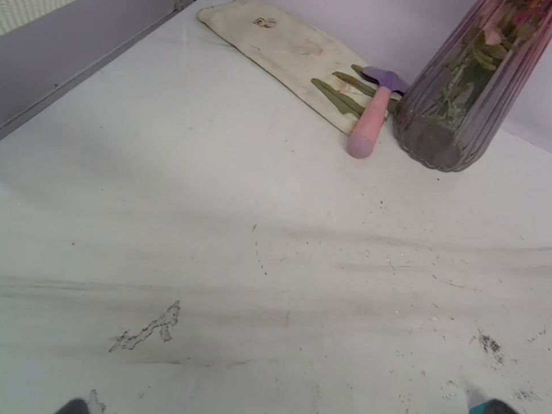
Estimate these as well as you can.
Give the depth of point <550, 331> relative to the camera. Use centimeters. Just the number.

32

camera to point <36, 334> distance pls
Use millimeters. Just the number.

231

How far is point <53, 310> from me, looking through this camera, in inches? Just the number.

9

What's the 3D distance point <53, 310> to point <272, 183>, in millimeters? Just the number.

186

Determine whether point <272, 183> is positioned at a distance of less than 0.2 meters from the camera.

No.

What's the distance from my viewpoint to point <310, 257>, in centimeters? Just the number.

31

